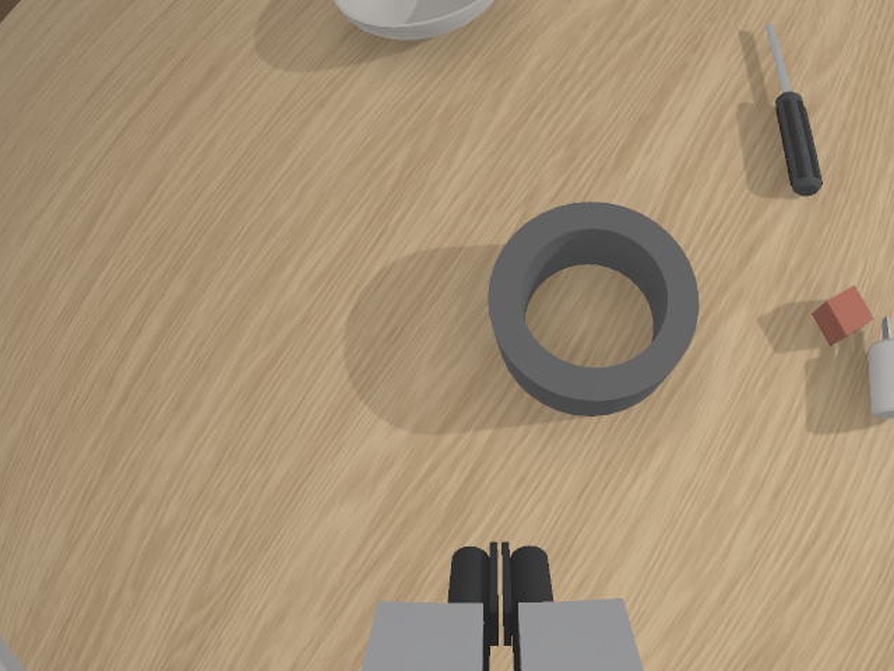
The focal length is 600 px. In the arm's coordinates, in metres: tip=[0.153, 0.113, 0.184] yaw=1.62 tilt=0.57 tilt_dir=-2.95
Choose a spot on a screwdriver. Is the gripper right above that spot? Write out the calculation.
Screwdriver: pixel (795, 130)
Where the gripper would land: (532, 528)
Error right in the picture: about 0.184 m
Error up in the picture: about 0.242 m
Picture right, in the arm's axes = (cos(yaw), sin(yaw)) = (cos(1.62), sin(1.62)) = (-0.049, 0.999)
Picture up, in the arm's axes = (-sin(yaw), cos(yaw)) = (-0.999, -0.049)
Move = error right * picture right + error up * picture up = 0.184 * (-0.049, 0.999) + 0.242 * (-0.999, -0.049) = (-0.251, 0.172) m
Goal = tip + move = (0.153, 0.113) + (-0.251, 0.172) = (-0.098, 0.285) m
Distance to move = sqrt((-0.251)^2 + 0.172^2) = 0.304 m
Lined up (within 0.02 m)? 0.304 >= 0.02, so no
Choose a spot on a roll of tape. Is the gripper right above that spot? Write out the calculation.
Roll of tape: pixel (612, 249)
Where the gripper would land: (532, 528)
Error right in the picture: about 0.050 m
Error up in the picture: about 0.152 m
Picture right, in the arm's axes = (cos(yaw), sin(yaw)) = (cos(1.62), sin(1.62)) = (-0.049, 0.999)
Picture up, in the arm's axes = (-sin(yaw), cos(yaw)) = (-0.999, -0.049)
Move = error right * picture right + error up * picture up = 0.050 * (-0.049, 0.999) + 0.152 * (-0.999, -0.049) = (-0.154, 0.043) m
Goal = tip + move = (0.153, 0.113) + (-0.154, 0.043) = (-0.001, 0.156) m
Distance to move = sqrt((-0.154)^2 + 0.043^2) = 0.160 m
Lined up (within 0.02 m)? 0.160 >= 0.02, so no
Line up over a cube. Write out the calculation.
Cube: pixel (843, 315)
Where the gripper would land: (532, 528)
Error right in the picture: about 0.187 m
Error up in the picture: about 0.109 m
Picture right, in the arm's axes = (cos(yaw), sin(yaw)) = (cos(1.62), sin(1.62)) = (-0.049, 0.999)
Picture up, in the arm's axes = (-sin(yaw), cos(yaw)) = (-0.999, -0.049)
Move = error right * picture right + error up * picture up = 0.187 * (-0.049, 0.999) + 0.109 * (-0.999, -0.049) = (-0.118, 0.181) m
Goal = tip + move = (0.153, 0.113) + (-0.118, 0.181) = (0.035, 0.294) m
Distance to move = sqrt((-0.118)^2 + 0.181^2) = 0.216 m
Lined up before moving (within 0.02 m)? 0.216 >= 0.02, so no
